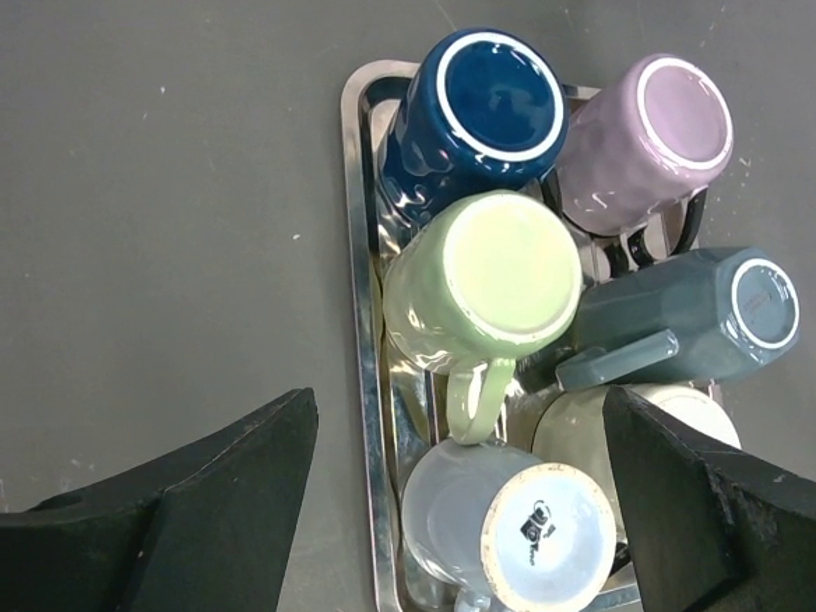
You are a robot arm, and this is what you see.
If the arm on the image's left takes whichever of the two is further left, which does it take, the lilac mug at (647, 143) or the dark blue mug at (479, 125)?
the dark blue mug
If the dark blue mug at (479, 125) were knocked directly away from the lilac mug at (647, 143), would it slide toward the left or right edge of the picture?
left
